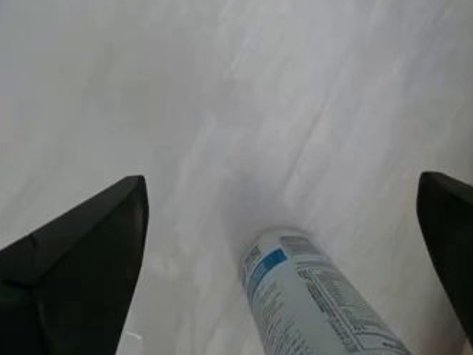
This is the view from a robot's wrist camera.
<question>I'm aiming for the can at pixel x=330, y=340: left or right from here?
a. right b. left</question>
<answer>a</answer>
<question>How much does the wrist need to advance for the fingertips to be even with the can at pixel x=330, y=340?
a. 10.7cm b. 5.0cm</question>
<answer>b</answer>
